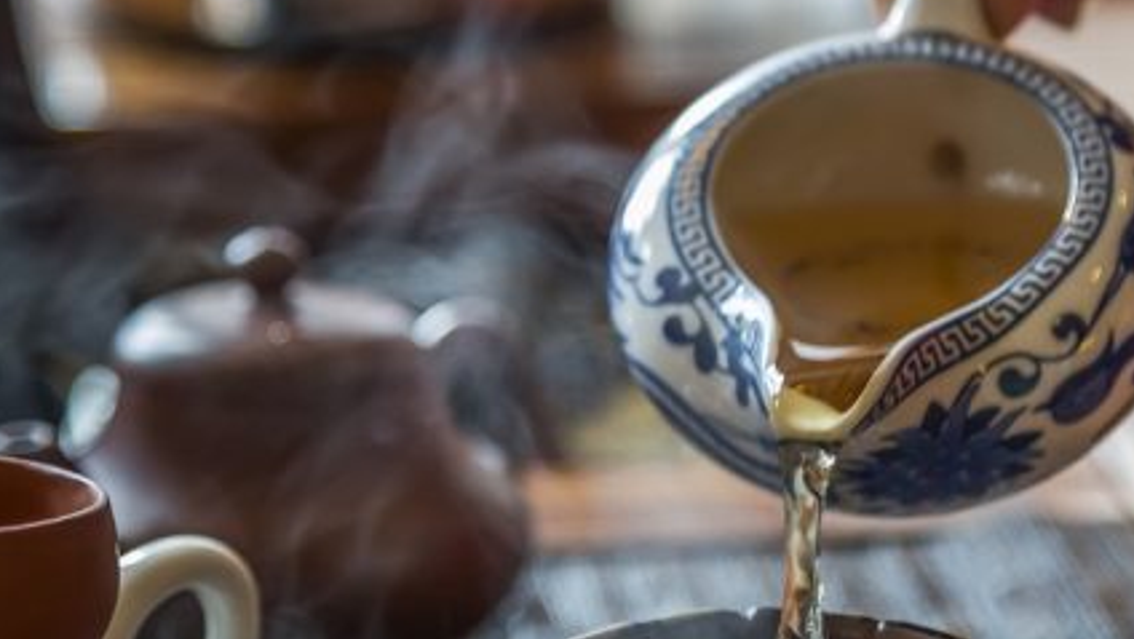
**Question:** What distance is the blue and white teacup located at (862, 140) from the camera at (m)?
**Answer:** The blue and white teacup located at (862, 140) lies at roughly 0.777 metres from the camera.

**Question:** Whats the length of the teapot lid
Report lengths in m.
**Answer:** The estimated length of the teapot lid is 0.054 metres.

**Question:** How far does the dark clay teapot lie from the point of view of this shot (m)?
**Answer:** Looking through the camera, the dark clay teapot is about 0.829 metres away.

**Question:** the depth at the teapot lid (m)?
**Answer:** The estimated depth of the teapot lid from the camera is 0.848 metres.

